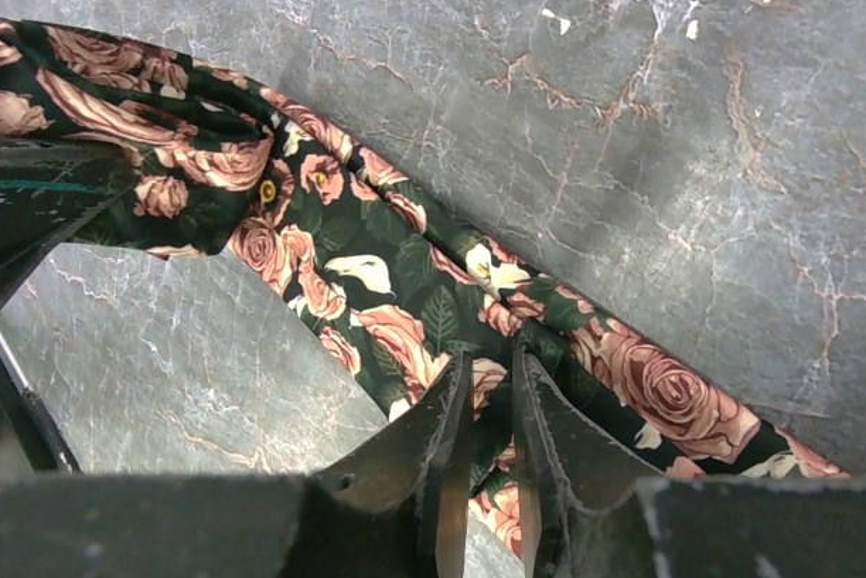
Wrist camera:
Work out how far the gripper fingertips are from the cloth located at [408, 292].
about 1.3 in
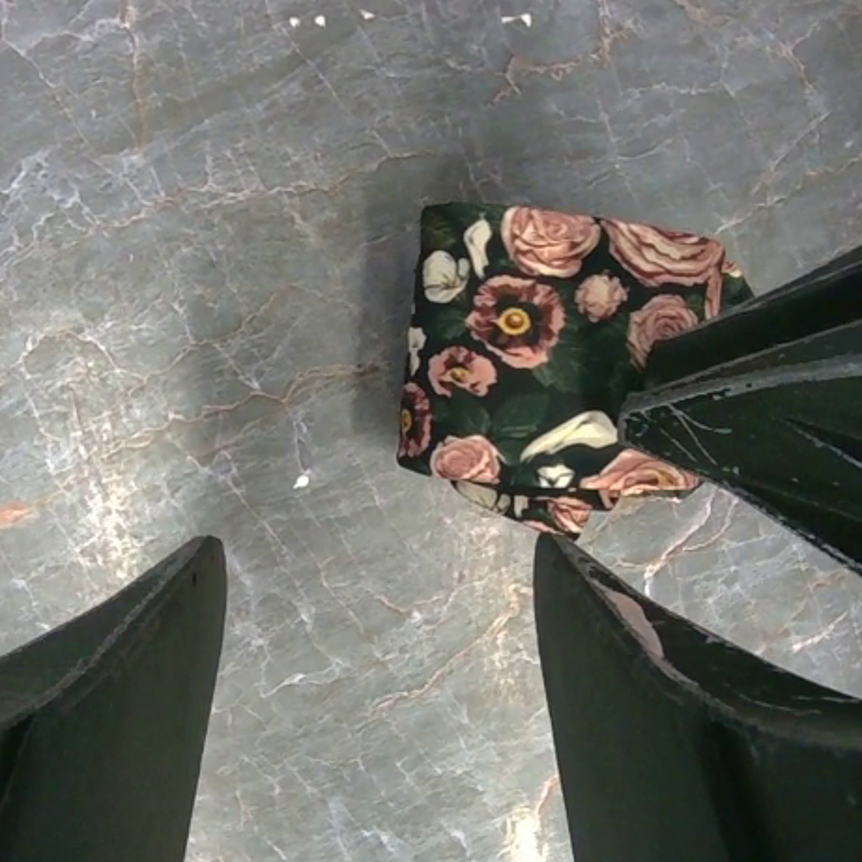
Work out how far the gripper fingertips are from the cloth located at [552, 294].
about 3.3 in
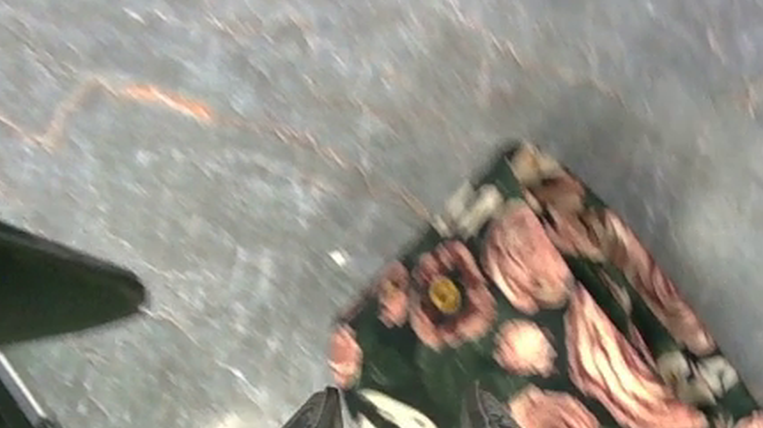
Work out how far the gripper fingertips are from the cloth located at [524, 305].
about 1.4 in
